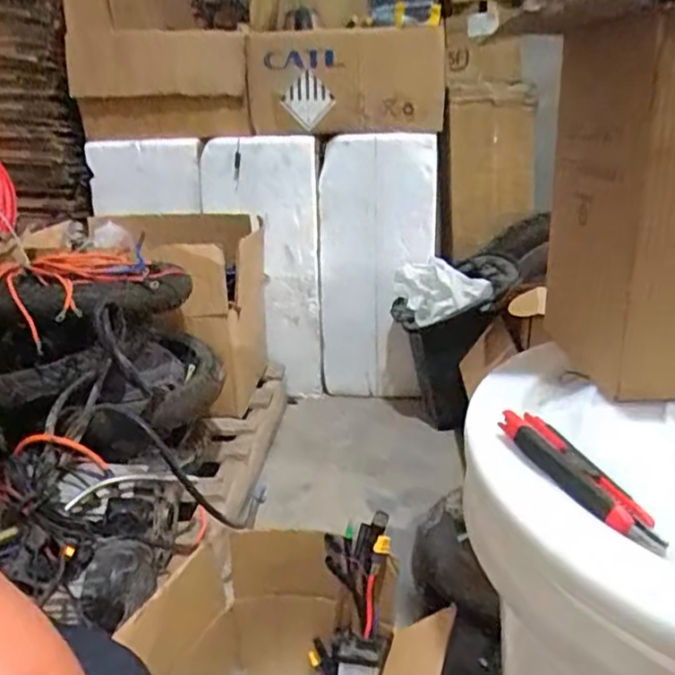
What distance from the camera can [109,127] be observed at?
155.2cm

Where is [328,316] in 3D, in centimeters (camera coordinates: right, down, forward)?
(-2.5, -5.5, 173.5)

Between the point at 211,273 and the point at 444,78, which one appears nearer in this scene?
the point at 211,273

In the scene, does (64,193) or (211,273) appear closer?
(211,273)

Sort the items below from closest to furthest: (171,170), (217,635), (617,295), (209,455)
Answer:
(217,635)
(617,295)
(209,455)
(171,170)

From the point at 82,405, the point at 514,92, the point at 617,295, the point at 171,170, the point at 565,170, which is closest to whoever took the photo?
the point at 565,170

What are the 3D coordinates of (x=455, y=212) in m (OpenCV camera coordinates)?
(0.311, -0.330, 1.755)

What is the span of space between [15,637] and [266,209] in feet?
4.512

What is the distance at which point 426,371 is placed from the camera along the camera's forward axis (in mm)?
1571

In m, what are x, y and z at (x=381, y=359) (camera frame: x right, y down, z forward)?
(0.111, 0.055, 1.662)

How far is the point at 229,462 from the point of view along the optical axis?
1272mm

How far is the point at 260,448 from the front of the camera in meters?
1.469

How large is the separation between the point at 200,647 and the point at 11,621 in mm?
482

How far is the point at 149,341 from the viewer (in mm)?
1240

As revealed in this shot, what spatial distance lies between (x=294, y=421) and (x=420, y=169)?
688 mm

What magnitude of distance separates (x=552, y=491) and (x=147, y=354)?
0.933 metres

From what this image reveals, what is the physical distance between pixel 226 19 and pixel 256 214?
1.444ft

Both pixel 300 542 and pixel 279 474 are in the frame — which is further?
pixel 279 474

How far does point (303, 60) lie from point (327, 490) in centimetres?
94.0

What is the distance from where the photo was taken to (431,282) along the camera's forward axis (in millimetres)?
1495

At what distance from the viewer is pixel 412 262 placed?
1.538m

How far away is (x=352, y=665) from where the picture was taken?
0.589 meters

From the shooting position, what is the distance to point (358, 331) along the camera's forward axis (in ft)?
5.485
